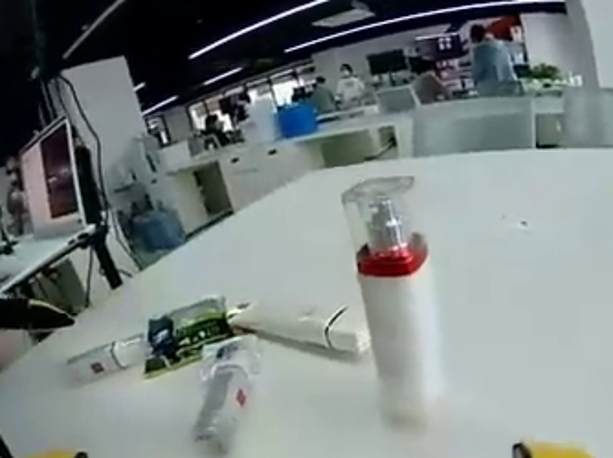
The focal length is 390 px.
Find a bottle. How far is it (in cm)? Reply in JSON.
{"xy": [395, 270], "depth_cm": 20.8}
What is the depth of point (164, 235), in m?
3.62
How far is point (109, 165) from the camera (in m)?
4.08
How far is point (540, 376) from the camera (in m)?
0.25
